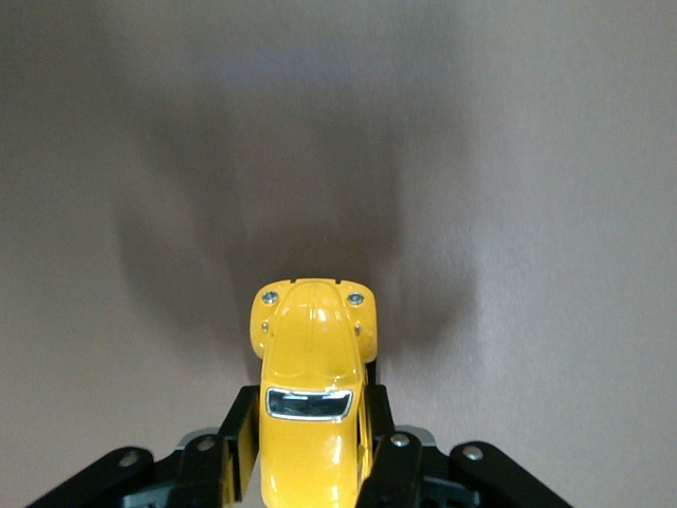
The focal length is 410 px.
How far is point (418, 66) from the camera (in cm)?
14.6
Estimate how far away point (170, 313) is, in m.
0.174
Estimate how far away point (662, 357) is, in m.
0.153
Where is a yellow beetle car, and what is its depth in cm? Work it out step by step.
Position in the image: (313, 325)
Edge pixels: (260, 393), (362, 393)
Size in pixels = 362 - 260 = 102 px
Actual size ≈ 3.3 cm
Distance from the camera = focal length · actual size / size in pixels = 410 · 3.3 / 102 = 13.3 cm
